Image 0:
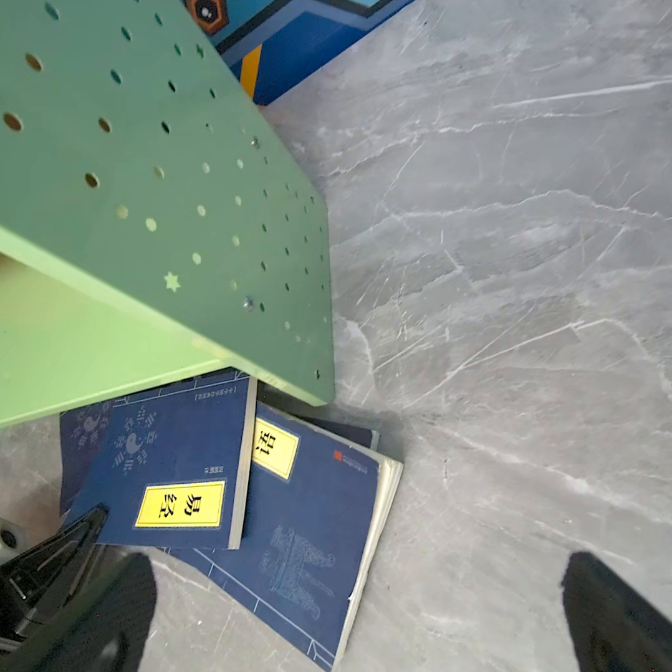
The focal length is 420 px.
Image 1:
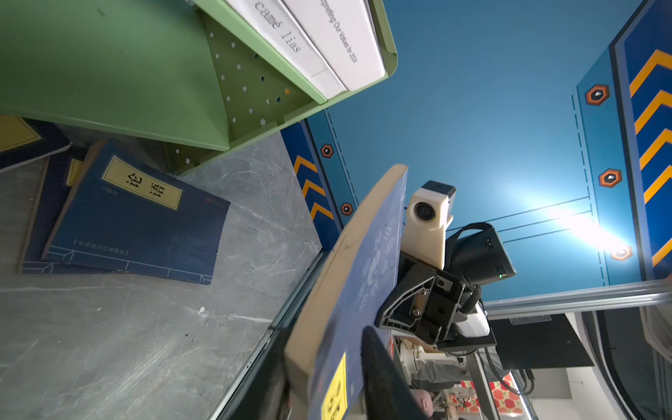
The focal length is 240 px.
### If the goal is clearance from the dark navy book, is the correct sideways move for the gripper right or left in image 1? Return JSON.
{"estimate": "right"}

